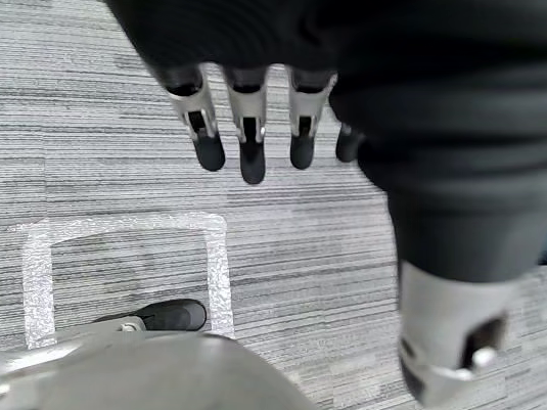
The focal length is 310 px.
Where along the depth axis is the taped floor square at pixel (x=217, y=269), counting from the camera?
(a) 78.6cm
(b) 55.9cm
b
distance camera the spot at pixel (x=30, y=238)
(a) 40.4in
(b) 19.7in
b
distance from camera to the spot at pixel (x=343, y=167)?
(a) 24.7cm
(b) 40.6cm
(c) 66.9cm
c
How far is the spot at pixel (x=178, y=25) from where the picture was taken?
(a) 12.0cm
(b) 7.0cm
b
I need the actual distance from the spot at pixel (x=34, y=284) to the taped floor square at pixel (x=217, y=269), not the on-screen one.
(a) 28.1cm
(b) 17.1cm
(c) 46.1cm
a
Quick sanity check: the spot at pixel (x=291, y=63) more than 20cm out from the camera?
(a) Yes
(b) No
b
